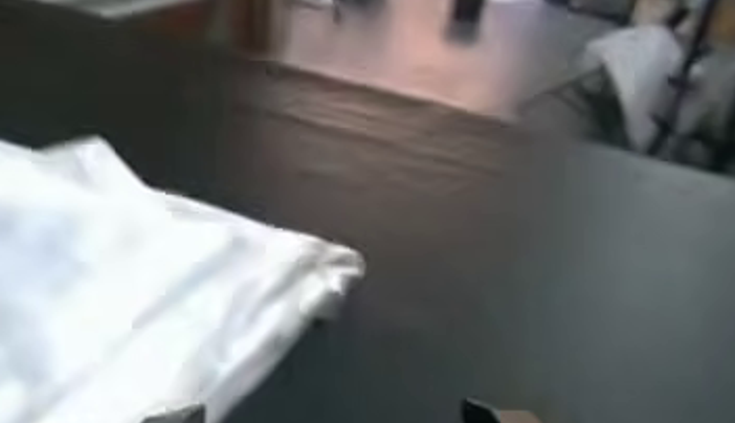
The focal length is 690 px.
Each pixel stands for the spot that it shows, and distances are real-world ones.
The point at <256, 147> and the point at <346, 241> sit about 4.8 in from each other.
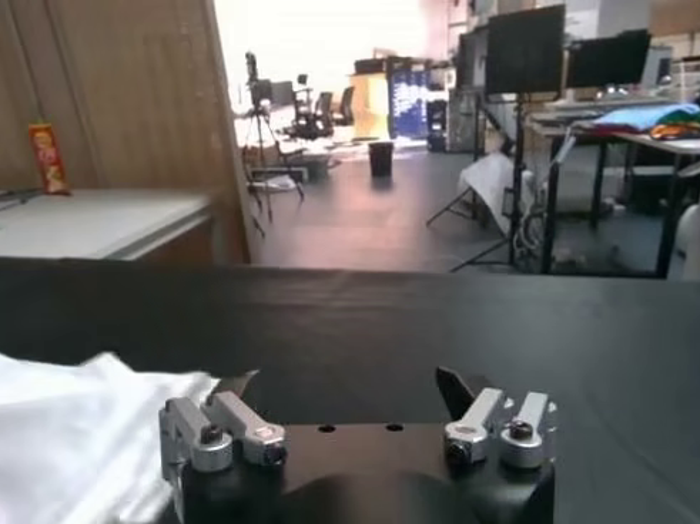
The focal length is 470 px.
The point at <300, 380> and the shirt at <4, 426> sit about 9.4 in from each other.
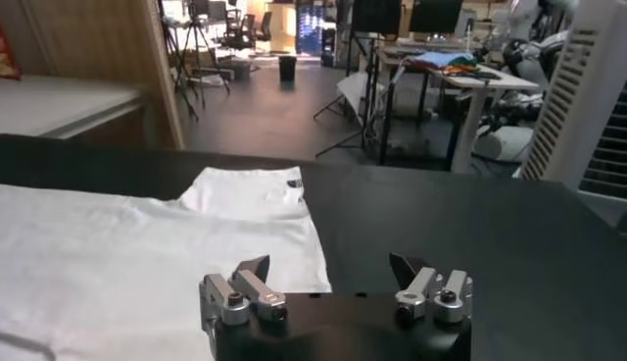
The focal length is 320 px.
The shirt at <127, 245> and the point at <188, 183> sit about 6.5 in from each other.
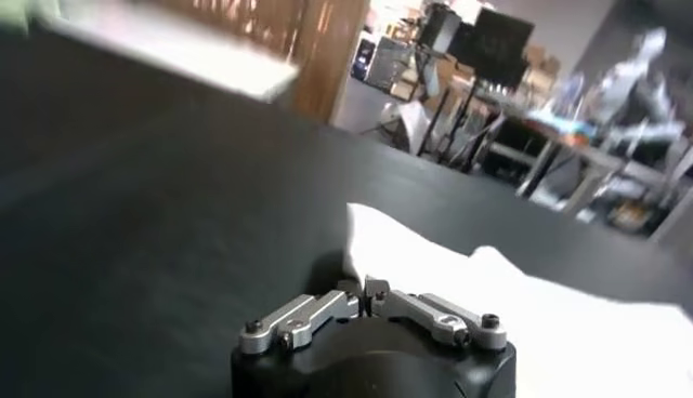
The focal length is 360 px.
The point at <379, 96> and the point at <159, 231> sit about 215.7 in from each other.
